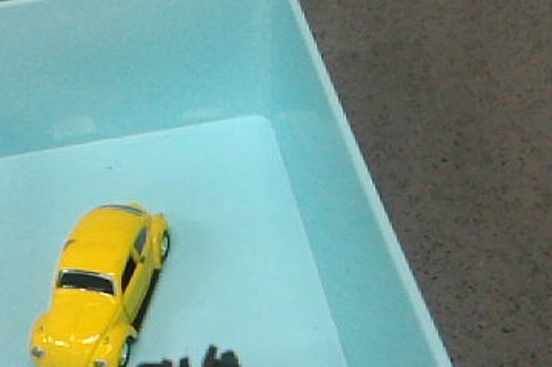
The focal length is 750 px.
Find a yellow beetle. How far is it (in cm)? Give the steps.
Location: (114, 254)
Edge pixels: (55, 274), (143, 307)
Size in pixels = √((143 - 55)² + (307 - 274)²) = 94 px
Actual size ≈ 4.7 cm
Distance from the camera = focal length × actual size / size in pixels = 750 × 4.7 / 94 = 37.5 cm
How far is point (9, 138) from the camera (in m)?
0.47
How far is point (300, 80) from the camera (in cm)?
37.6
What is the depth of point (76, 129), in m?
0.47
